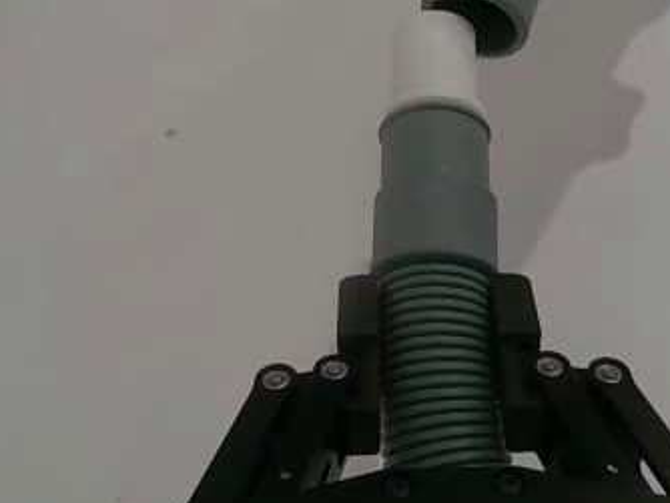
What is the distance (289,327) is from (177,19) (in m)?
0.187

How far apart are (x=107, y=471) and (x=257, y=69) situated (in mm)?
183

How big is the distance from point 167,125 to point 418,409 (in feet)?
0.743

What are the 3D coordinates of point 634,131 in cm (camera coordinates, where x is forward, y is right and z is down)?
(29.5, 11.6, -4.7)

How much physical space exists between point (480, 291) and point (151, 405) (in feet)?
0.478

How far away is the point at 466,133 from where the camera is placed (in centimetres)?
17.3

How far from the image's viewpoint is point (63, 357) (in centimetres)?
28.5

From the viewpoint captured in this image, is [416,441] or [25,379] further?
[25,379]

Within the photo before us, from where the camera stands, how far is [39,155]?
13.62 inches

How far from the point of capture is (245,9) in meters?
0.381

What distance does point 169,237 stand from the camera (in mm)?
307

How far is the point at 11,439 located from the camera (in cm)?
27.0

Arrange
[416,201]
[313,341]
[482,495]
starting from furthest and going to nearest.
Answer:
[313,341]
[416,201]
[482,495]

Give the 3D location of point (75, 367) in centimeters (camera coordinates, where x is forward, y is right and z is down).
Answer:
(28.2, -8.8, 4.0)

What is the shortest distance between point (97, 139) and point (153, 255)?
0.073 meters

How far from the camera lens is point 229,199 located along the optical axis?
0.314m

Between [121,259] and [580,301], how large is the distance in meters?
0.169

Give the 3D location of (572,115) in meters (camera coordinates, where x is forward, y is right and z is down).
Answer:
(0.304, 0.094, -0.054)

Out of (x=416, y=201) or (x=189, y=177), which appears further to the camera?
(x=189, y=177)

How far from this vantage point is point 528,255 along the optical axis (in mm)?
274

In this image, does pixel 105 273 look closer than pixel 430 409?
No

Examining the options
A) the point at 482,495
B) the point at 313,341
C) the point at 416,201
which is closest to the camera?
the point at 482,495

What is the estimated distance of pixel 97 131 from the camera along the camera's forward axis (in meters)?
0.348
